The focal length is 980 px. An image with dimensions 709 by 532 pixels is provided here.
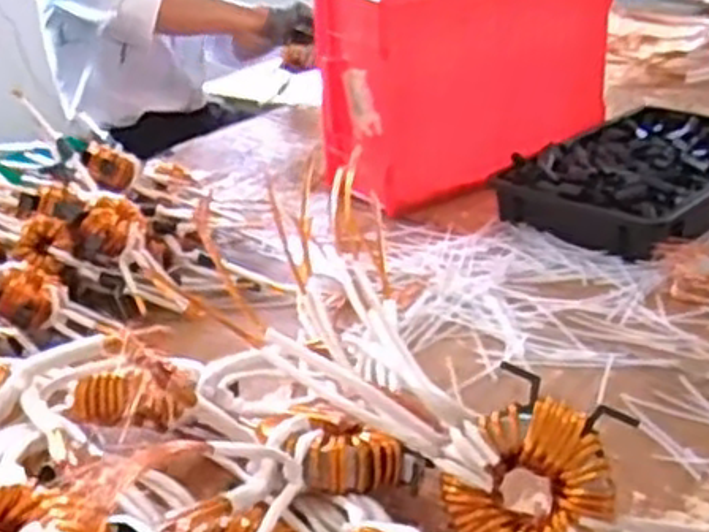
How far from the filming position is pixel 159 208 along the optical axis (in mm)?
1153

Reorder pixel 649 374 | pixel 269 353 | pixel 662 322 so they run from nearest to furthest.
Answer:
pixel 269 353 < pixel 649 374 < pixel 662 322

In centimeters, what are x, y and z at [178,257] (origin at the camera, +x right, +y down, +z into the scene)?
(-20.4, -1.0, 112.4)

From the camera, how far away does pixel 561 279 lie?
1065mm

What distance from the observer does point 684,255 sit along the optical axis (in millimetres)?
1034

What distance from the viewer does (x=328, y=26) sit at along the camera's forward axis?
1.247m

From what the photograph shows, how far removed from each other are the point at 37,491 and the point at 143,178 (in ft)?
2.057

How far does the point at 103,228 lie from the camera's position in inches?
41.45

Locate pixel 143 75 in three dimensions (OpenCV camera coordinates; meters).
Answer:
(-0.362, -0.326, 1.664)

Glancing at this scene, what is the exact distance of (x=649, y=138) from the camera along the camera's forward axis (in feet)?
4.238

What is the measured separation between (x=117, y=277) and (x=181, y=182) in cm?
19.6

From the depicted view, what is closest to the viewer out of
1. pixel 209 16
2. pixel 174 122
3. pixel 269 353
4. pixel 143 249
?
pixel 269 353

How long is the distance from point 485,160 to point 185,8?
22.85 inches

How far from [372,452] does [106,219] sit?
0.478 metres

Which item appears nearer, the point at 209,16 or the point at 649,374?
the point at 649,374

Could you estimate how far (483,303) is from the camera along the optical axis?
1.022m

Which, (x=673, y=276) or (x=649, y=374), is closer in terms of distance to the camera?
(x=649, y=374)

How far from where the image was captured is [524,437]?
668 millimetres

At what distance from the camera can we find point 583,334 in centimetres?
95.8

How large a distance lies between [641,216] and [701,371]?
0.232 metres

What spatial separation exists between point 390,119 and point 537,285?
0.300 metres

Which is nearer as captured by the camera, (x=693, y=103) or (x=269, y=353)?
(x=269, y=353)

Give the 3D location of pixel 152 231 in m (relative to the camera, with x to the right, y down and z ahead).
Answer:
(-0.231, -0.039, 1.114)
